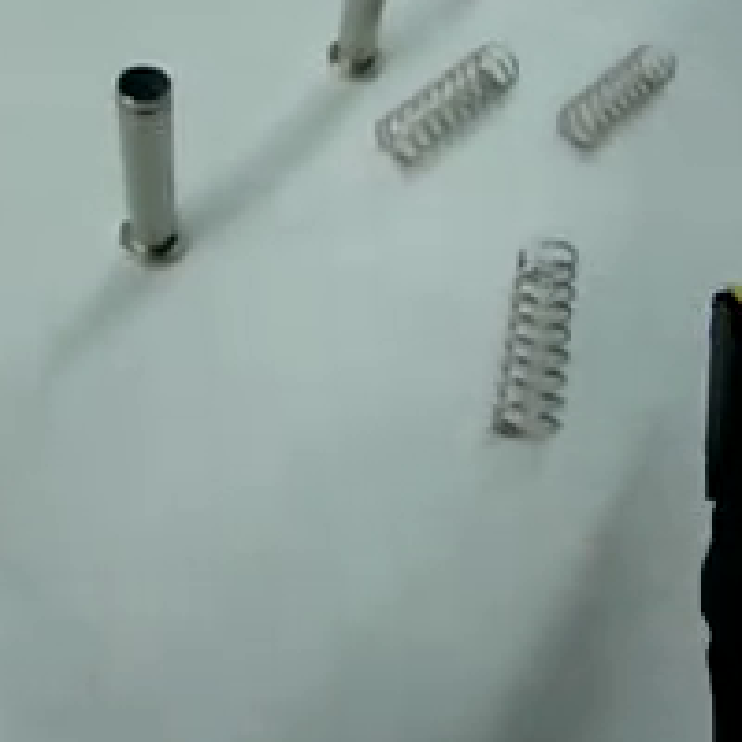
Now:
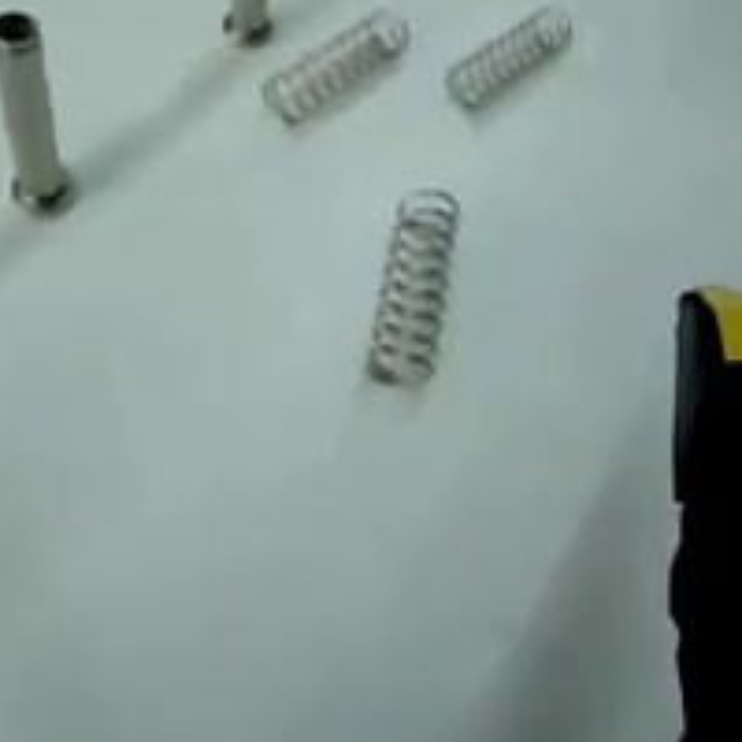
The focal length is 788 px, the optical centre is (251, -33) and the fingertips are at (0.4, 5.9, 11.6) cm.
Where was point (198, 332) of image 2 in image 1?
[324, 388]
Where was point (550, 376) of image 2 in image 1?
[665, 428]
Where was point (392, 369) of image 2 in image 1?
[521, 425]
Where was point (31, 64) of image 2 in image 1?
[159, 124]
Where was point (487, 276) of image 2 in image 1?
[605, 326]
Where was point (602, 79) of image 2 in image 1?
[701, 116]
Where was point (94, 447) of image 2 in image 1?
[223, 508]
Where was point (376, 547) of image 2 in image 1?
[505, 602]
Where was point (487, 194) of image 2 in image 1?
[601, 241]
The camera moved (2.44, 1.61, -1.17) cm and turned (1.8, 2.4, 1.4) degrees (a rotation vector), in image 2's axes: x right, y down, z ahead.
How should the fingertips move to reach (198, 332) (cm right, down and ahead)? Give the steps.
Match in image 1: (324, 388)
Lens distortion: too large to triangulate
Depth ≈ 17.0 cm
Right of the camera ≈ -1.2 cm
Down from the camera ≈ 8.5 cm
Offset = (right, down, depth) - fingertips = (-1.2, 8.5, 17.0) - (0.4, 5.9, 11.6) = (-1.6, 2.6, 5.4) cm
Between the fingers? no
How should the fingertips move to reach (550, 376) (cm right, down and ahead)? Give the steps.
Match in image 1: (665, 428)
Lens distortion: too large to triangulate
Depth ≈ 16.2 cm
Right of the camera ≈ 7.2 cm
Down from the camera ≈ 9.9 cm
Offset = (right, down, depth) - fingertips = (7.2, 9.9, 16.2) - (0.4, 5.9, 11.6) = (6.8, 4.0, 4.6) cm
Between the fingers? no
